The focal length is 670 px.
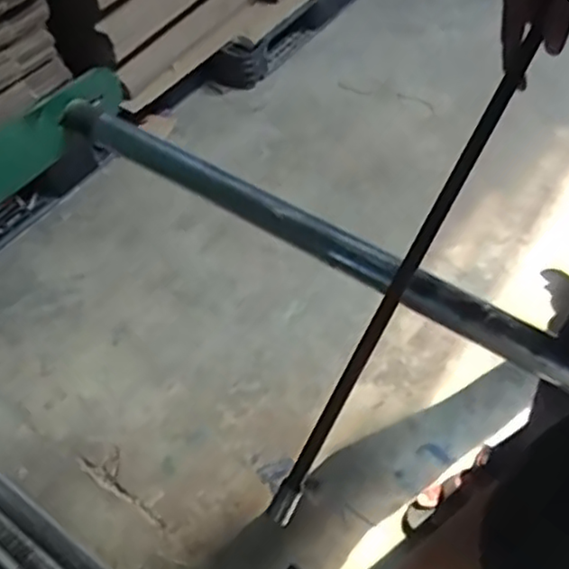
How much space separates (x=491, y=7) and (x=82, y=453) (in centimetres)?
214.6

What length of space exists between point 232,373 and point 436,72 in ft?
4.463

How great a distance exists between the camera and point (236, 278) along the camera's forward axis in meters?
1.641

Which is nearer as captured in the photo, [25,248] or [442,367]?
[442,367]

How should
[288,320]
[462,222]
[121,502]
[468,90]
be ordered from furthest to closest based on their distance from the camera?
[468,90] > [462,222] > [288,320] > [121,502]

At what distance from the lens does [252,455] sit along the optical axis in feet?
4.555

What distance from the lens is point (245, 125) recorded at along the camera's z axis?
2141mm

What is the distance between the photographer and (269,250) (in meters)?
1.666

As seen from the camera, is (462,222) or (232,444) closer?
(232,444)

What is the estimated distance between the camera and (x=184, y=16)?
6.997 ft

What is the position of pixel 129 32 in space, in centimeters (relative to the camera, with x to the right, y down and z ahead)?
(-46.4, -75.6, 199.1)

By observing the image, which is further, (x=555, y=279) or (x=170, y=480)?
(x=555, y=279)

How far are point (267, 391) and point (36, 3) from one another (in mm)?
1170

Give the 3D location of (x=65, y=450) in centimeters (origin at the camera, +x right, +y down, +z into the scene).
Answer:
(-45.8, 34.7, 140.6)

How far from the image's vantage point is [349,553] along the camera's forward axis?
1.267 m

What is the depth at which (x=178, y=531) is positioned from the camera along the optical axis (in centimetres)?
131.5

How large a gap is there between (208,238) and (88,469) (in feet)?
2.108

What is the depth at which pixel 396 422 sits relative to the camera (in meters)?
1.433

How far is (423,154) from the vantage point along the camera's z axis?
2.072m

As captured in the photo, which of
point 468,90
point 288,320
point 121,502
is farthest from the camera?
point 468,90

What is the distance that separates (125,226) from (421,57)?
48.95 inches

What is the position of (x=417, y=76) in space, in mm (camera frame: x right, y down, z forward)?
(457, -713, 2263)

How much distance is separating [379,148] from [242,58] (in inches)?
23.20
